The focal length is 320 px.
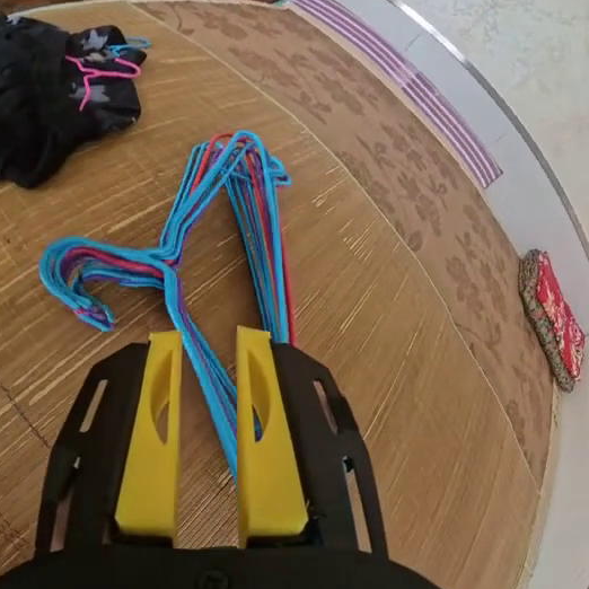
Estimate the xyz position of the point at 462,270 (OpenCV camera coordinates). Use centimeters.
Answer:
(55.7, -9.1, 100.5)

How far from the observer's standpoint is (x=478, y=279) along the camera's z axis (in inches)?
42.61

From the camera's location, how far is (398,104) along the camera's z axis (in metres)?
1.442

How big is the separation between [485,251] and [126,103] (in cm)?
135.7

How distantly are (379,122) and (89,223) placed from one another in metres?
1.140

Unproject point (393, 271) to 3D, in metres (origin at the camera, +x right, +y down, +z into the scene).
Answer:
(0.230, -0.056, 0.738)

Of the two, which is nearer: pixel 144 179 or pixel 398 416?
pixel 144 179

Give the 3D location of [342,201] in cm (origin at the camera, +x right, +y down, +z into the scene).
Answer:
(11.5, -21.4, 73.3)

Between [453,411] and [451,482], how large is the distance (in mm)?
163

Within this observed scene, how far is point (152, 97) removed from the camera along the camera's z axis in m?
0.555

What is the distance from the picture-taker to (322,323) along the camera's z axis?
54.1 cm

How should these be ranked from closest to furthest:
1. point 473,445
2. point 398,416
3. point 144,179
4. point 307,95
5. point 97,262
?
point 97,262 → point 144,179 → point 398,416 → point 473,445 → point 307,95

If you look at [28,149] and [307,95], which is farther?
[307,95]

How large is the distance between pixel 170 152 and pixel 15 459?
528mm

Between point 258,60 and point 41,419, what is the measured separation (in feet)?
3.643

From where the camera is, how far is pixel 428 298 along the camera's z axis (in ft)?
2.593

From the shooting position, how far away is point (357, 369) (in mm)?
550

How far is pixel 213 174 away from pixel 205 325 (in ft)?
0.655

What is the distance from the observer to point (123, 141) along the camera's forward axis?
0.464 meters

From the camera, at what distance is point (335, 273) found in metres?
0.613

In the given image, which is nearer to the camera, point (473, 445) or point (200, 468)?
point (200, 468)

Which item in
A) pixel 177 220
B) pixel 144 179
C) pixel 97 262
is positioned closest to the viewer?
pixel 97 262

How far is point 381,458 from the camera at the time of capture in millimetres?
509
